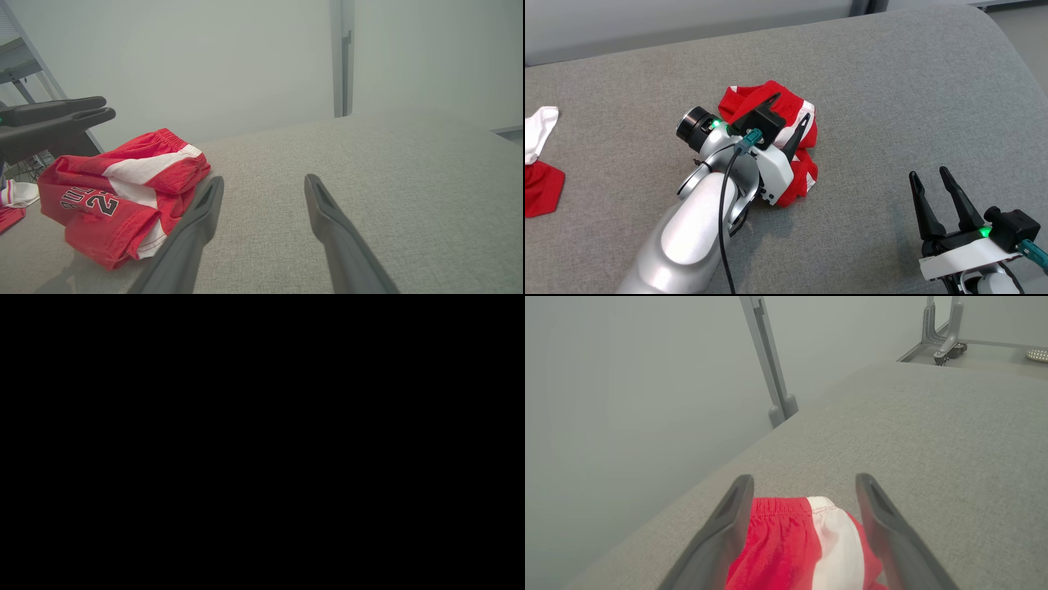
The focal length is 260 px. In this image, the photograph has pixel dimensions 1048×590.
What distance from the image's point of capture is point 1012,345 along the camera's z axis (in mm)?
948

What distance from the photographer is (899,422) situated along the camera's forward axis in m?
0.341

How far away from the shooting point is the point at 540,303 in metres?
0.399

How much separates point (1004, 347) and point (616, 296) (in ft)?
4.456

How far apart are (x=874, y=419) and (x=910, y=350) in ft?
3.230

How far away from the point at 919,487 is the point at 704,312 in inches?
21.10

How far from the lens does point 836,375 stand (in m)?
0.881

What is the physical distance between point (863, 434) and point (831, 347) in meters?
0.565

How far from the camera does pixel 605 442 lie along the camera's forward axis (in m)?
0.506

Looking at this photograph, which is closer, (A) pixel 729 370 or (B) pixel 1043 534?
(B) pixel 1043 534

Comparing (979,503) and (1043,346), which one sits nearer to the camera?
(979,503)

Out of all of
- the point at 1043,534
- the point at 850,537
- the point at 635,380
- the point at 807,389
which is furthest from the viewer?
the point at 807,389

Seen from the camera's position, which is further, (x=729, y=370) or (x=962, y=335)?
(x=962, y=335)

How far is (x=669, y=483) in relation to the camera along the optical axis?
61.0cm

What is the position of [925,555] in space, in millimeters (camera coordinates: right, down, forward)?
(36, 29, 62)

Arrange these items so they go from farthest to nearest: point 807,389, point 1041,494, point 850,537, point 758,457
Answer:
1. point 807,389
2. point 758,457
3. point 1041,494
4. point 850,537

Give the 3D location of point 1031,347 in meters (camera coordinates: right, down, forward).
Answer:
(0.925, -0.369, 0.901)

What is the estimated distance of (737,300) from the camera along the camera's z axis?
0.598m

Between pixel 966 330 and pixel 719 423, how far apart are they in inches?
43.45

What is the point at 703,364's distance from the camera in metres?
0.587

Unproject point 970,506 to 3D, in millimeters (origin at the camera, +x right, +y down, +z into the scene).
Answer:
(167, 57, 216)

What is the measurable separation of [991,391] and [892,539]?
40.7cm

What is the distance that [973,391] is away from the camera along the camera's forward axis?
36.3 cm
